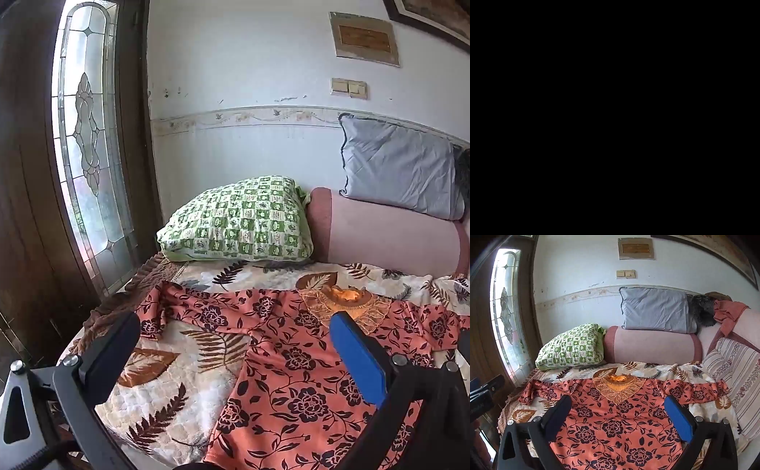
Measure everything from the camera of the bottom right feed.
How far does the camera sit from the green checked pillow at <571, 347>? Reply in plain English.
I'd estimate 72.1 centimetres.
Estimate the distance between the camera and the pink bolster at <653, 347>. Reply in plain English.
Estimated at 77.1 centimetres.
Guess how far the grey pillow at <657, 311> is from the lens. Reply in plain English.
Depth: 77.6 centimetres.
The point at <644, 362> vs the point at <697, 390>: is the first one farther from the camera?
yes
